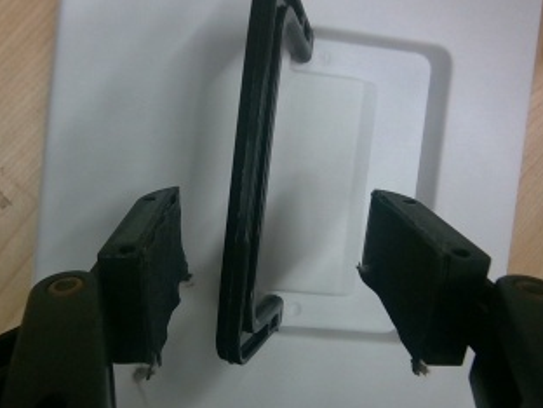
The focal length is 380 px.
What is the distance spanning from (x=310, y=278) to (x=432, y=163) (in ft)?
0.218

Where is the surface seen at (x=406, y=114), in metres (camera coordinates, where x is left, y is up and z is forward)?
(-0.053, 0.035, 0.154)

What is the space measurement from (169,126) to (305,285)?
0.081 metres

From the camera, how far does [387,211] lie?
3.78 inches

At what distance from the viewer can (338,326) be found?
15.1cm

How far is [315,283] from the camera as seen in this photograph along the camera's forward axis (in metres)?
0.149

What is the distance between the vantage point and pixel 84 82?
0.140m

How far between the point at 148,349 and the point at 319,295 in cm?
8.6

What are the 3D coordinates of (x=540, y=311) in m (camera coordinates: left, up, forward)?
(-0.045, -0.018, 0.068)

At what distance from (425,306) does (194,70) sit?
11.5 cm

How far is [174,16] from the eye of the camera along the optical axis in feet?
0.471

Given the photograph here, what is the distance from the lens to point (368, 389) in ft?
0.496

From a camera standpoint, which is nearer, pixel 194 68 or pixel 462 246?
pixel 462 246

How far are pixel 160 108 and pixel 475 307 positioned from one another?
12.0cm

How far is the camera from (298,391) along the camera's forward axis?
148 mm

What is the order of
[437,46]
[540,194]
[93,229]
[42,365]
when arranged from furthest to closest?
[540,194] > [437,46] > [93,229] > [42,365]

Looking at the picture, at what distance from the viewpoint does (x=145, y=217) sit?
0.087 meters

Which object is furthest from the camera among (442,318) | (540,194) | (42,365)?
(540,194)

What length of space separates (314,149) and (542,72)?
0.377 ft

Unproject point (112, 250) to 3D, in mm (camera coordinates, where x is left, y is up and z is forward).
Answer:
(32, -9, 73)

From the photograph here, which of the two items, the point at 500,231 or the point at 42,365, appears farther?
the point at 500,231

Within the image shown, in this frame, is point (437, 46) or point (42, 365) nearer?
point (42, 365)

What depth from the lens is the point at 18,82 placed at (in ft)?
0.486
